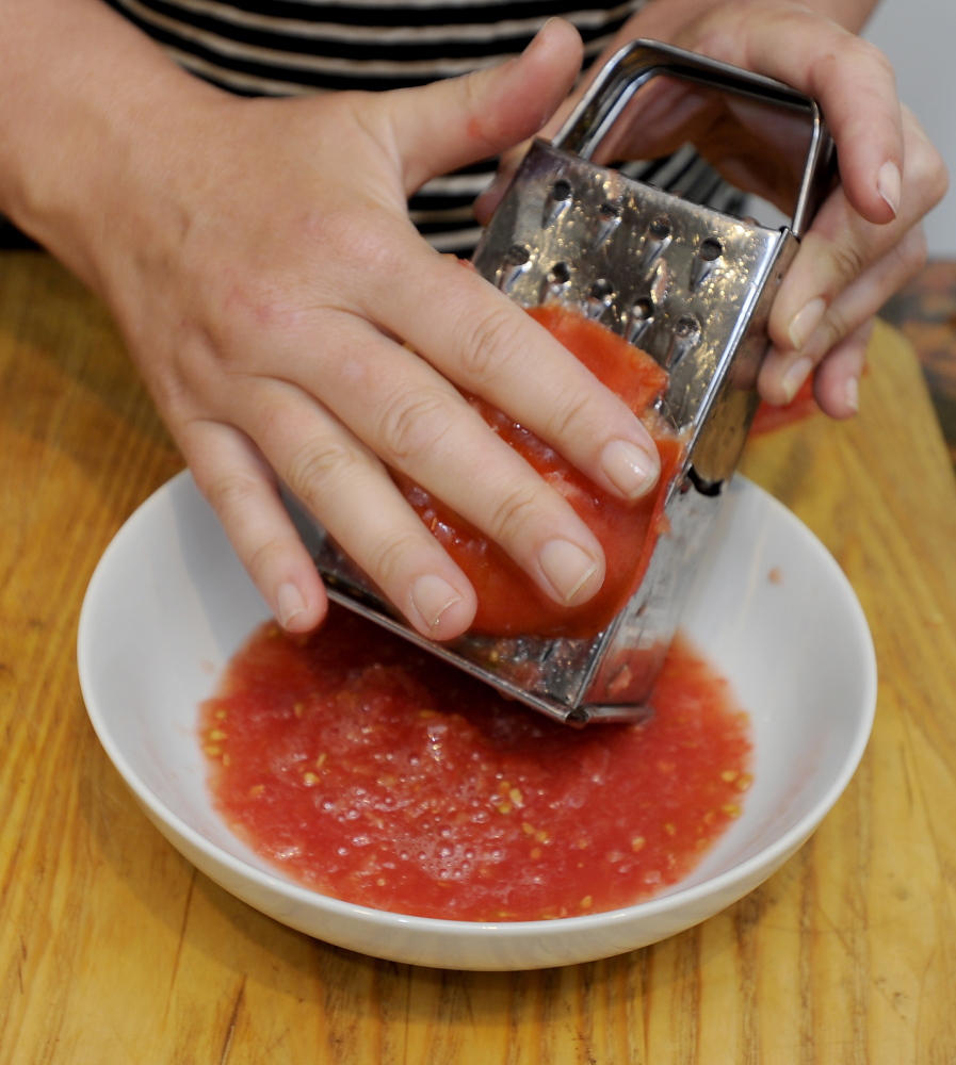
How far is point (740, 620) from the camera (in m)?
0.48
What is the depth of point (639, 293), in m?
0.45
